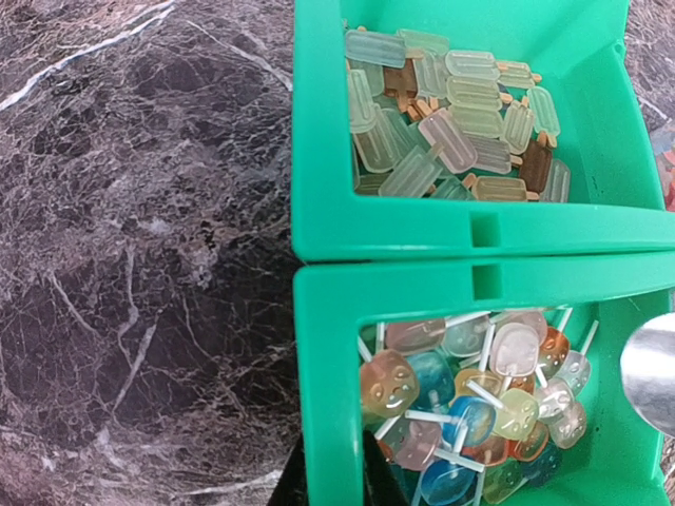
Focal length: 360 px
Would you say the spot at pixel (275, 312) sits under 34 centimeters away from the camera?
Yes.
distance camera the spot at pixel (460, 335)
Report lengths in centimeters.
About 13.2 centimeters.
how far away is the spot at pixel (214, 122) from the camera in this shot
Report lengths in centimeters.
About 14.5 centimeters.
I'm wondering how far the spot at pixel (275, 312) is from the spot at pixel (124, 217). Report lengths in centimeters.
About 7.6 centimeters.
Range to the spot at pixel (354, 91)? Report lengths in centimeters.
About 14.0 centimeters.
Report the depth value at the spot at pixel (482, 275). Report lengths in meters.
About 0.066 meters.
